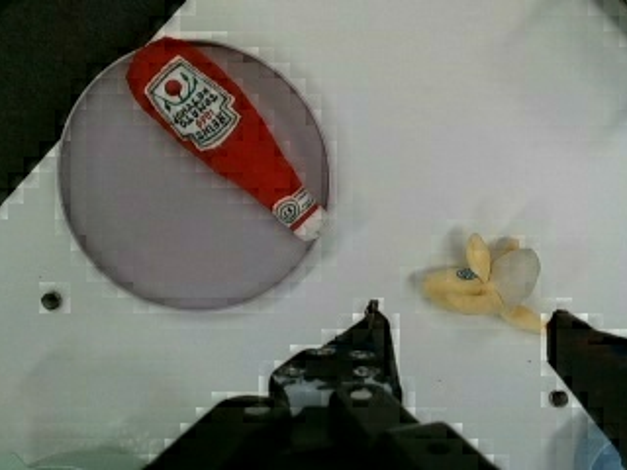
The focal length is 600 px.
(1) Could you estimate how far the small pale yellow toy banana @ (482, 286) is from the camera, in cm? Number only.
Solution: 53.9
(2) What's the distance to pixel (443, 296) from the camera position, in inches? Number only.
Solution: 21.3
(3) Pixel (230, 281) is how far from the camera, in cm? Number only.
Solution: 54.3
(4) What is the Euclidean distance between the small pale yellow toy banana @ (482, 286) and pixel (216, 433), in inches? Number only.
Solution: 18.5
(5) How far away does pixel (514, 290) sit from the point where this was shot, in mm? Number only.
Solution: 539
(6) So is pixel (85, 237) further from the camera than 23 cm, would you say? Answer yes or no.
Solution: yes
